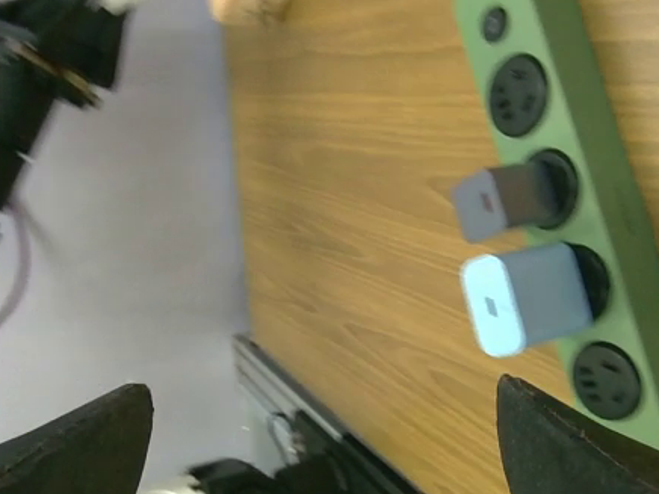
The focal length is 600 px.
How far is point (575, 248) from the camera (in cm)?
25.5
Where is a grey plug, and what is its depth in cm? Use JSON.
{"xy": [499, 201], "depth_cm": 24.4}
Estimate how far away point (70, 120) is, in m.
0.631
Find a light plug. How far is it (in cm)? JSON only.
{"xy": [529, 299], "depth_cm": 24.3}
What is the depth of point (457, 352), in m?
0.400
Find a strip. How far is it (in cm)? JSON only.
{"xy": [612, 236], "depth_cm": 24.5}
